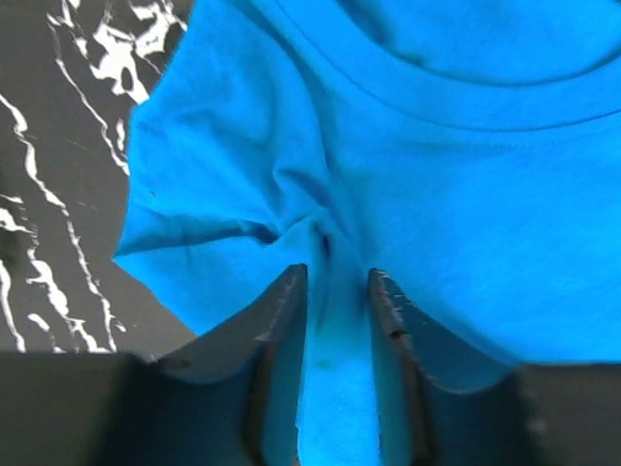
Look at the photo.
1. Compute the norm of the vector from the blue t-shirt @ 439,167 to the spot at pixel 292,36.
6.4 centimetres
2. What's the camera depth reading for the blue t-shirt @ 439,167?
15.6 centimetres
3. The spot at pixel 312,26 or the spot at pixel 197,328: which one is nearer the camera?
the spot at pixel 312,26
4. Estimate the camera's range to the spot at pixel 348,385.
16.8 centimetres
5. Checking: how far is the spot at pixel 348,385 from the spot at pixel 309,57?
11.2 centimetres
